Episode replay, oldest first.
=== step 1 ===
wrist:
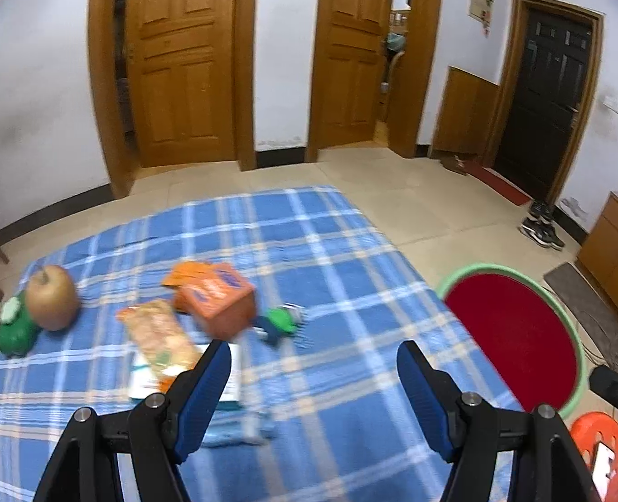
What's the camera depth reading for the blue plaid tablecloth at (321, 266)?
0.303 m

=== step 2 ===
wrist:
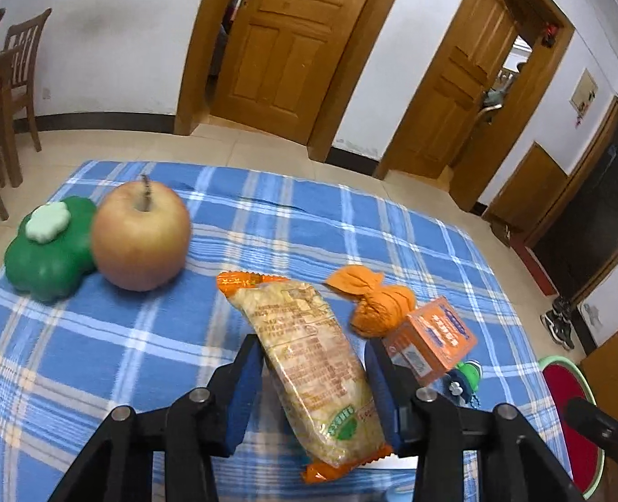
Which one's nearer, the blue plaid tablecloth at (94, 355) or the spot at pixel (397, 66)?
the blue plaid tablecloth at (94, 355)

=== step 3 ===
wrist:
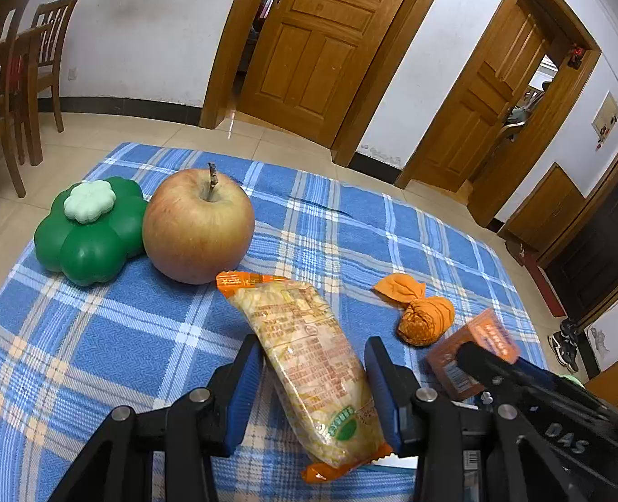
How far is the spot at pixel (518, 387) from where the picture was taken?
0.092 m

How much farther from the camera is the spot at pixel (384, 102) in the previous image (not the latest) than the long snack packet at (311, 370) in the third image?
1.373 m

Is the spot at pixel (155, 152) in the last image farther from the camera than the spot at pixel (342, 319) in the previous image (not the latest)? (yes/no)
yes

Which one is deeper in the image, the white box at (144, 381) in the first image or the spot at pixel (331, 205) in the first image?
the spot at pixel (331, 205) in the first image

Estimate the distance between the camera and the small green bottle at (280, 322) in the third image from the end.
0.225 m

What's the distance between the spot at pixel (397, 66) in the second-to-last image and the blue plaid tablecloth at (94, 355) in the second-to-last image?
1.760 m

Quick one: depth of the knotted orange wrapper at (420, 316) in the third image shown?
0.187 m

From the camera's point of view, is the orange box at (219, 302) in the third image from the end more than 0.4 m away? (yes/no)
no

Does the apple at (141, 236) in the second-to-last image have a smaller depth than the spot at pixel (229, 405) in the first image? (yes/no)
yes

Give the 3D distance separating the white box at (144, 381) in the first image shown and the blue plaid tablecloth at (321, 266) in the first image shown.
0.210 m

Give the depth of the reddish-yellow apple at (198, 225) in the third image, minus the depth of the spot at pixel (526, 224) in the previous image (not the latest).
-2.039 m

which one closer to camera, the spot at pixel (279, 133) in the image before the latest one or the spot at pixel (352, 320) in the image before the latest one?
the spot at pixel (352, 320) in the image before the latest one

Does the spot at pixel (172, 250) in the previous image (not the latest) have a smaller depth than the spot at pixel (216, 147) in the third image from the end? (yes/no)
yes

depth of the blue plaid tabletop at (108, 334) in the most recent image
0.120 m

